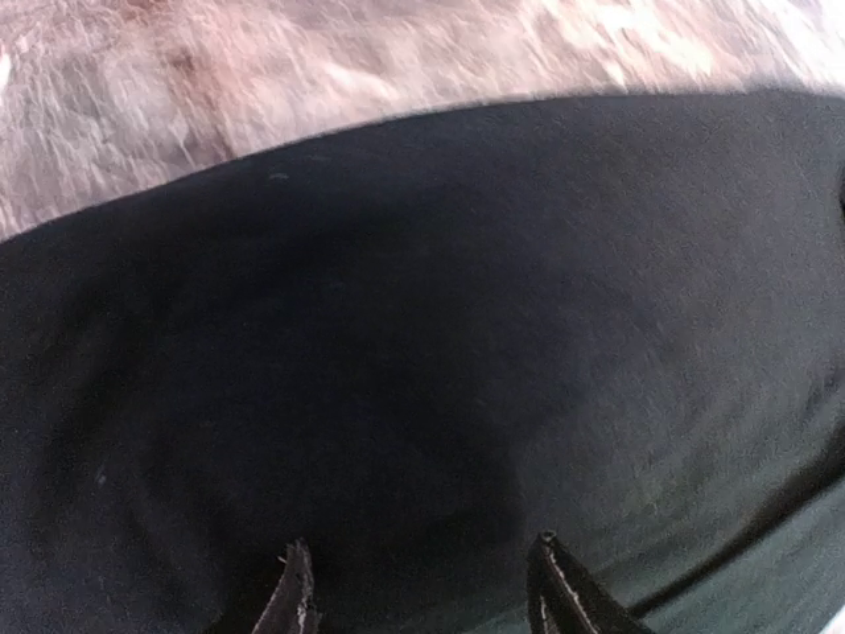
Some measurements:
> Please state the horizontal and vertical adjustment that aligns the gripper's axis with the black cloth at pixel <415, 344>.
Shift 0.002 metres left and 0.041 metres up.
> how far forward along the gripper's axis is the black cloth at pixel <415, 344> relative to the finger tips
Something like 0.027 metres.
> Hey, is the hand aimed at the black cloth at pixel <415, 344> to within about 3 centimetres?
No
